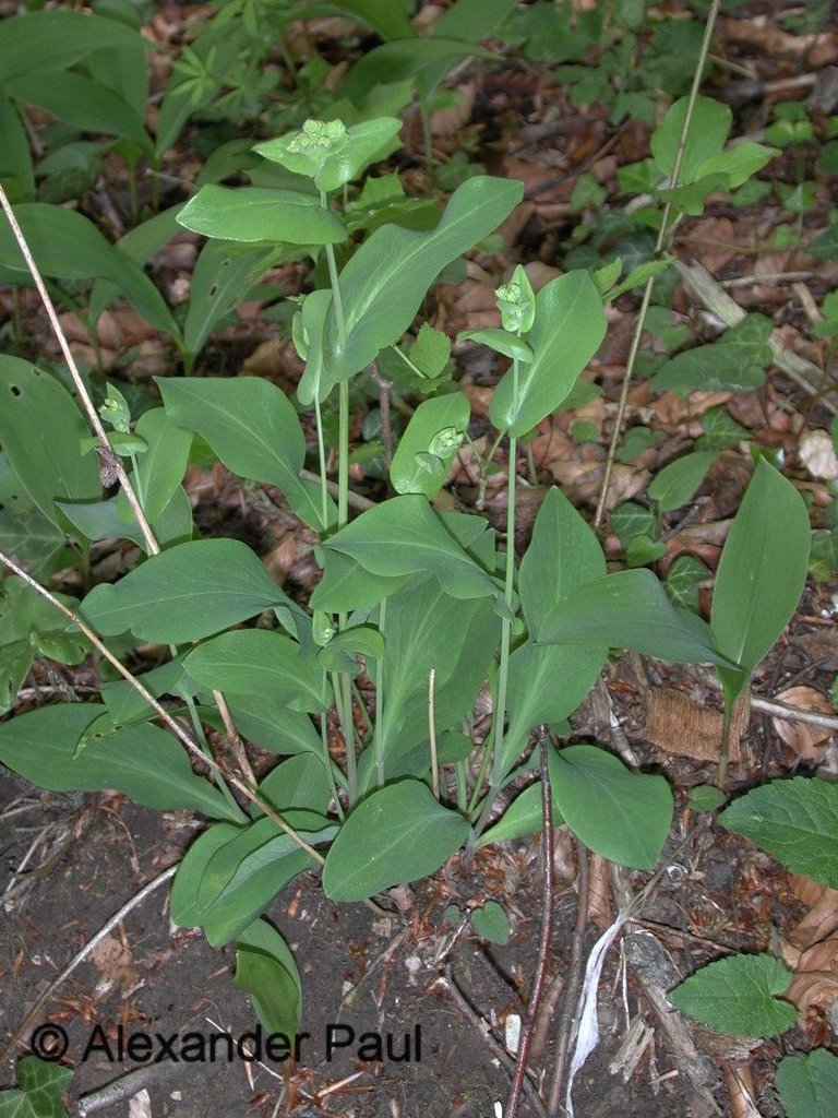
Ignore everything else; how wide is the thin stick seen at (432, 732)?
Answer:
4 mm
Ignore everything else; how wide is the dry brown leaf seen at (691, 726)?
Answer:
33 mm
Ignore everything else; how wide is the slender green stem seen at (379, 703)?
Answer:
4 mm
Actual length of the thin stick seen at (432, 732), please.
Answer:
68 mm
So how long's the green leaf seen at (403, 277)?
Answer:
138 mm
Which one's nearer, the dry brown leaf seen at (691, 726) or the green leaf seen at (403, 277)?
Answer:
the green leaf
